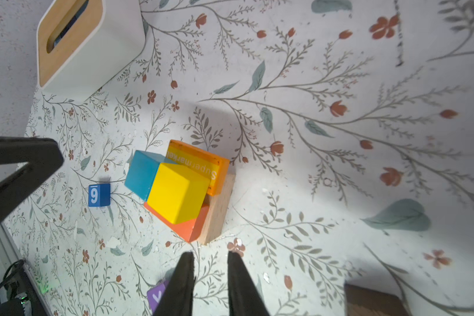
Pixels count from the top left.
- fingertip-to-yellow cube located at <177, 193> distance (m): 0.05
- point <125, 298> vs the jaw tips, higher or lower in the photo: lower
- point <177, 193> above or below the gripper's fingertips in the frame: above
